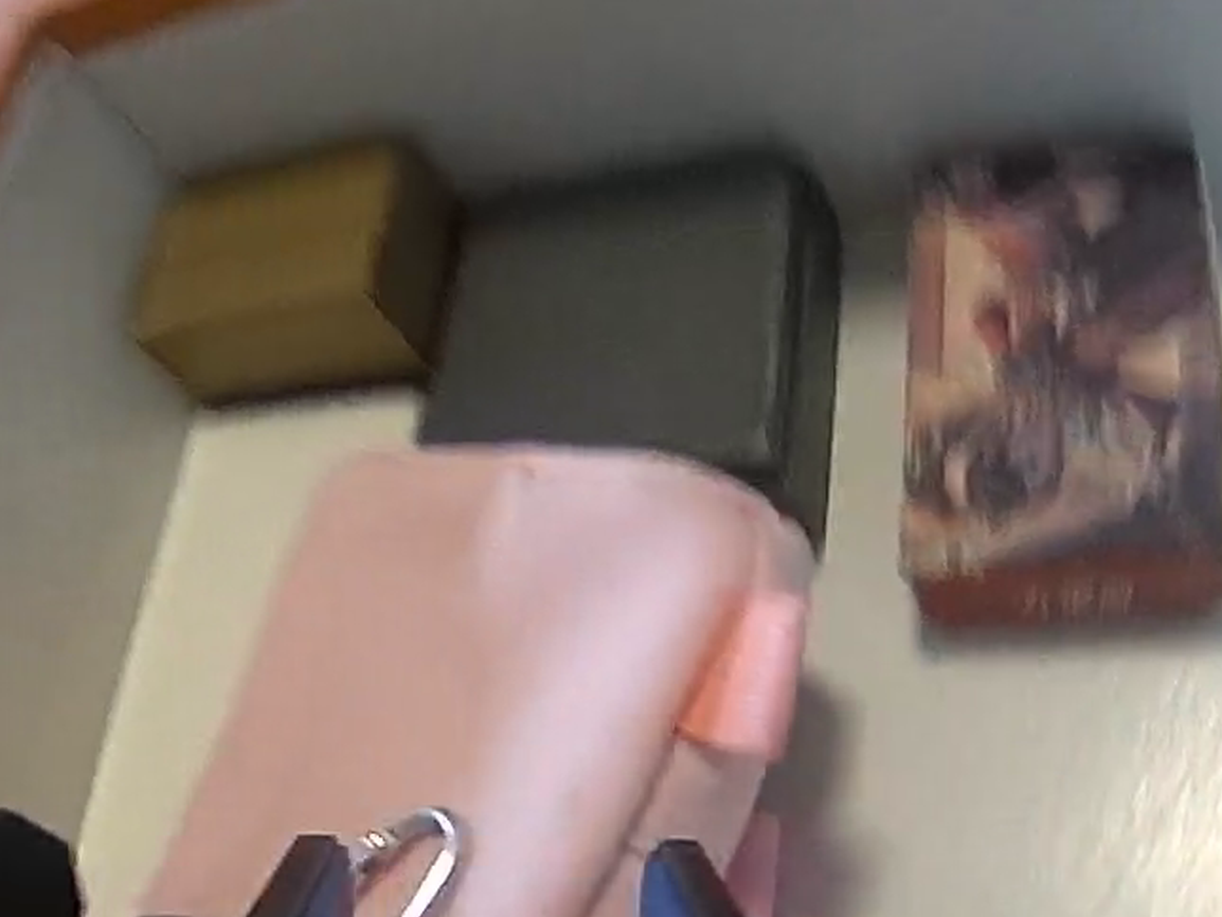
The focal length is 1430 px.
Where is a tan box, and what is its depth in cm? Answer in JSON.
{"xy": [298, 294], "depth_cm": 27.8}
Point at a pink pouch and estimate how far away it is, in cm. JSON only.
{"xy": [449, 626], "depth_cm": 22.4}
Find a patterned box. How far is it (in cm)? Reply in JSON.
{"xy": [1069, 379], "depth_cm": 23.0}
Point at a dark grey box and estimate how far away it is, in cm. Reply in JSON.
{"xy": [639, 341], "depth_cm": 26.4}
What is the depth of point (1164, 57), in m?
0.231
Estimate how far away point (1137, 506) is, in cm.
21.5
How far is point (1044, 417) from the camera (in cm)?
23.0
